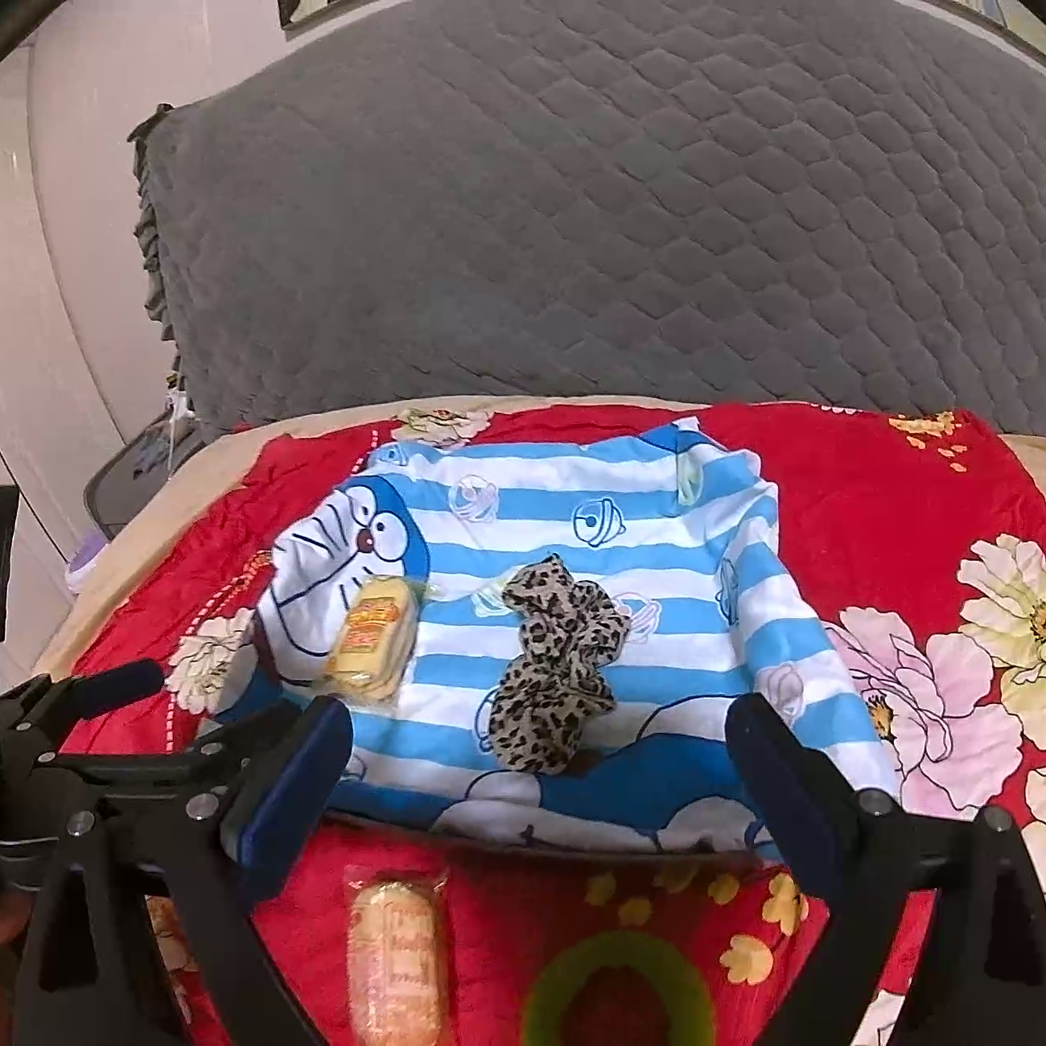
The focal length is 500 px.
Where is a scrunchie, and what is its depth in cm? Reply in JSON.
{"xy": [553, 667], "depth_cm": 23.5}
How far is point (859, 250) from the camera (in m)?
0.357
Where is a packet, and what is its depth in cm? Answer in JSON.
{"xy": [372, 643], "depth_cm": 26.2}
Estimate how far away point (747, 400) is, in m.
0.489
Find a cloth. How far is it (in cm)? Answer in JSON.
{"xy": [627, 514], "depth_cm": 32.7}
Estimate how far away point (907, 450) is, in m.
0.322
